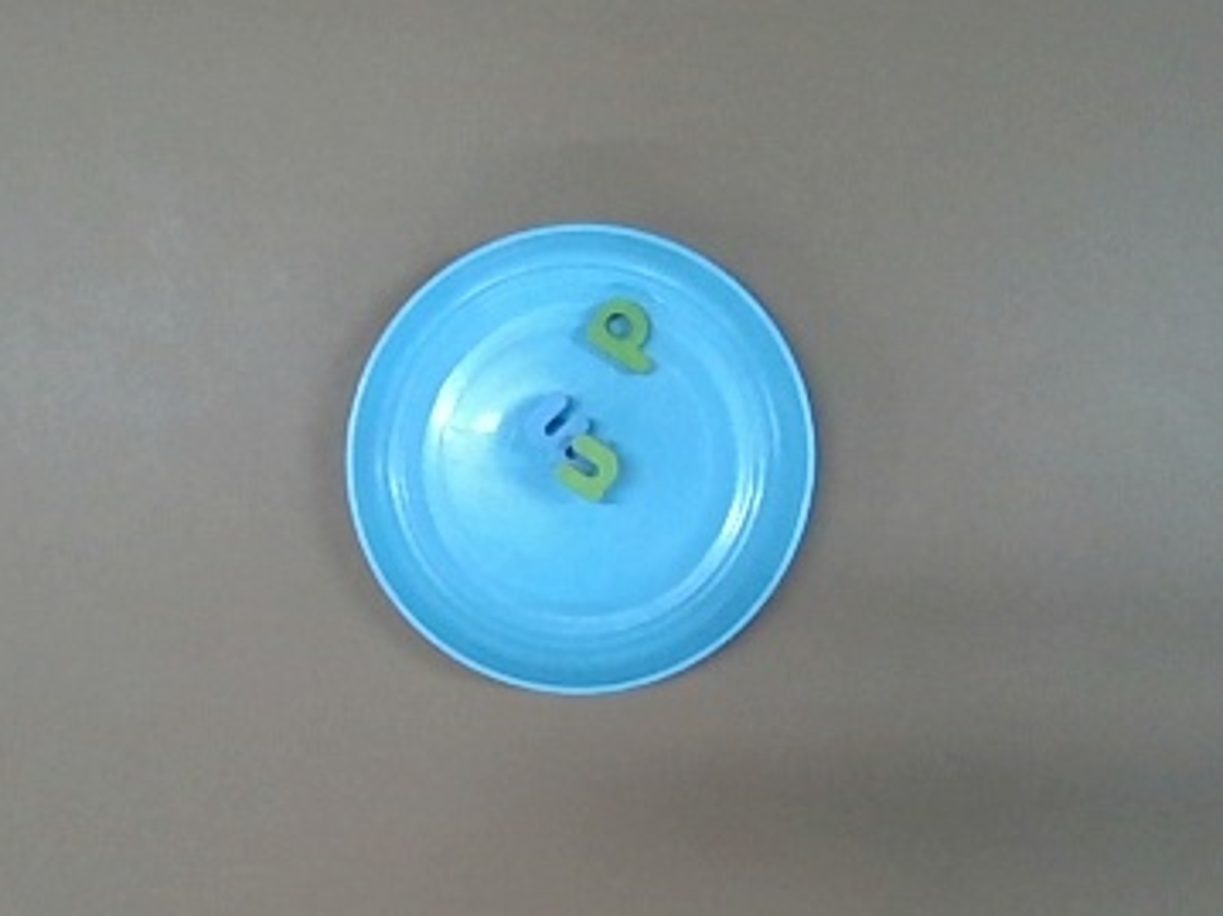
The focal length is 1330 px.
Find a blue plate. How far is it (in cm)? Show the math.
Location: (577, 430)
Edges: (349, 459), (815, 459)
Size in the image = 815 − 349 = 466 px
Physical size ≈ 20.1 cm
Distance = focal length × physical size / size in the image = 1330 × 20.1 / 466 = 57.4 cm
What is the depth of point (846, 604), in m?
0.594
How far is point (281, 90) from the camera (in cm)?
57.7
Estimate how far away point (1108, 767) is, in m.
0.598
